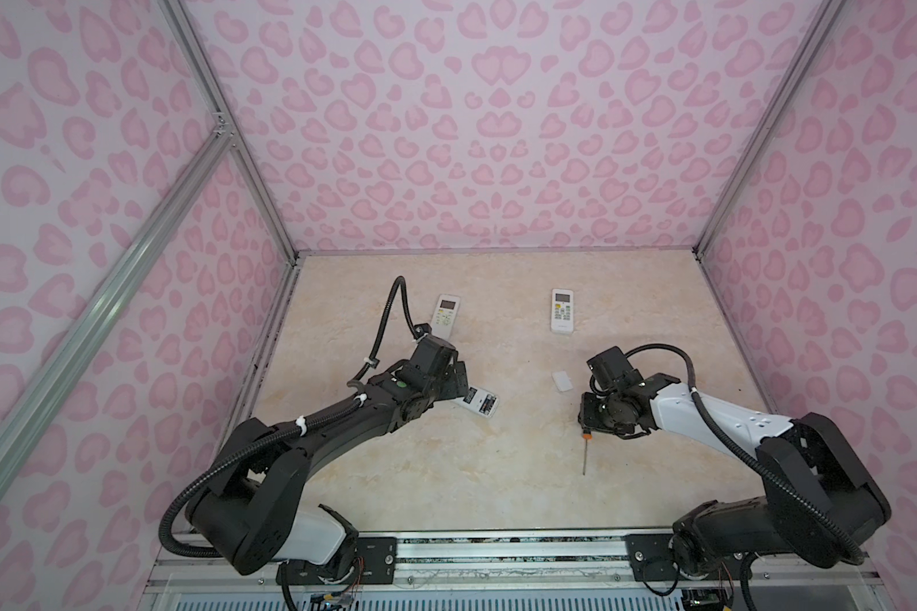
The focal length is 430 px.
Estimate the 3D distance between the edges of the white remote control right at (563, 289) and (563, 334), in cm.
12.5
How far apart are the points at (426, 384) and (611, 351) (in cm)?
32.0
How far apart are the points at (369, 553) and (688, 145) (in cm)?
109.5
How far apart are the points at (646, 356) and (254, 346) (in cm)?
96.2
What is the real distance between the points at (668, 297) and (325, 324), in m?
0.891
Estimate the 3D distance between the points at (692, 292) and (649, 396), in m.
0.629
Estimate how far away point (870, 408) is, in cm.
75.6
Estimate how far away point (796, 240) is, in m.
0.924
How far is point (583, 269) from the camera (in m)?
1.200
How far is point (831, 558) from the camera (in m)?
0.422
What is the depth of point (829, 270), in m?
0.846
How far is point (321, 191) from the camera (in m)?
1.100
